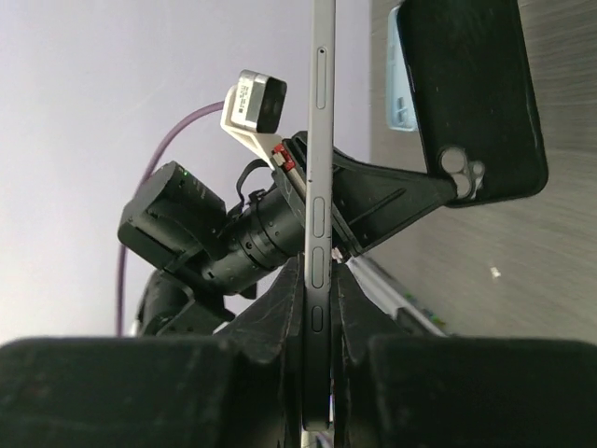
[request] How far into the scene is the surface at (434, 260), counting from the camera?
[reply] About 49.9 cm
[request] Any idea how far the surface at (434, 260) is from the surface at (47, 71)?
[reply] About 60.4 cm
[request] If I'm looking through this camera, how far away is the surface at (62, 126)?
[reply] About 62.6 cm
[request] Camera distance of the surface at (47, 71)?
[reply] About 60.3 cm
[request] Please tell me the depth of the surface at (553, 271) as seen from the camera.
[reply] About 31.4 cm
